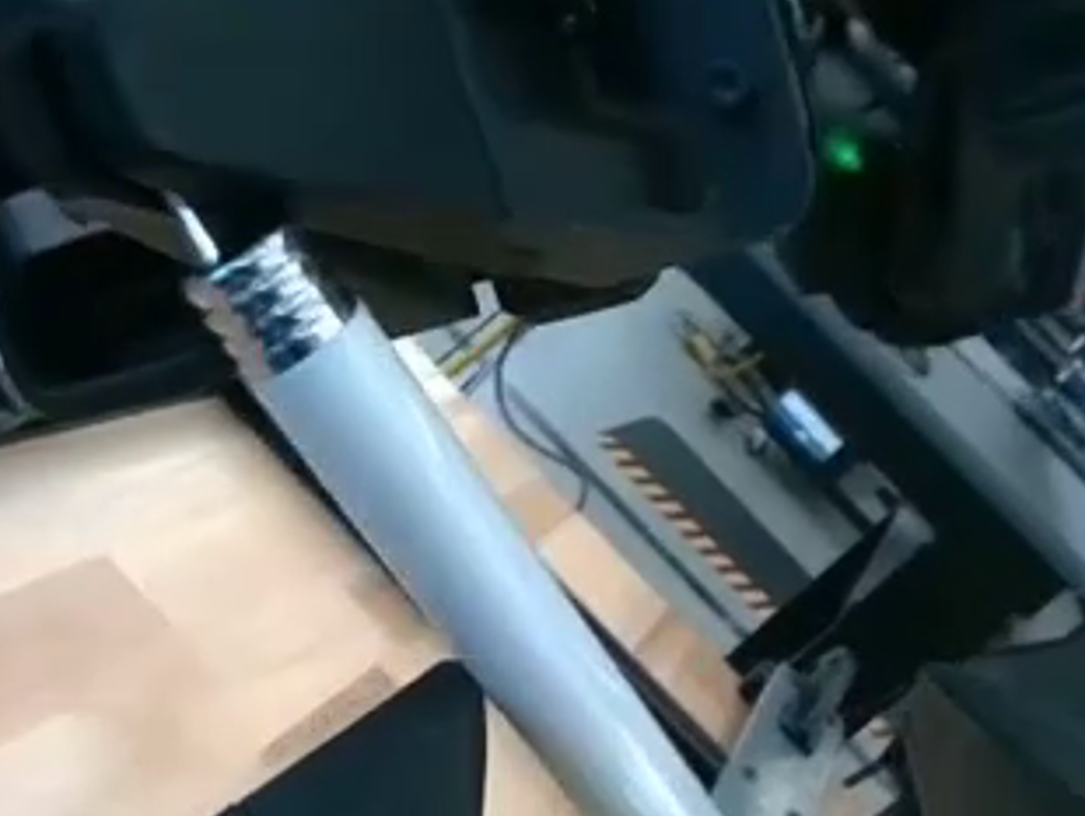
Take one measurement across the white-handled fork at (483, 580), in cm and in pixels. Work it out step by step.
Physical size ≈ 1.0 cm
Endpoints: (429, 622), (529, 546)
Size in the image = √((529 - 429)² + (622 - 546)²) = 126 px
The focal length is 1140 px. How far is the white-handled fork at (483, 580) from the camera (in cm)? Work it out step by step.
Depth = focal length × physical size / size in the image = 1140 × 1.0 / 126 = 9.0 cm
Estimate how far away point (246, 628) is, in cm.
41.1
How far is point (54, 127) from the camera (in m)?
0.080
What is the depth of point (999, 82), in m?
0.140
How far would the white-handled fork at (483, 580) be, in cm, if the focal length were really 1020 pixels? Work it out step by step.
Depth = focal length × physical size / size in the image = 1020 × 1.0 / 126 = 8.1 cm
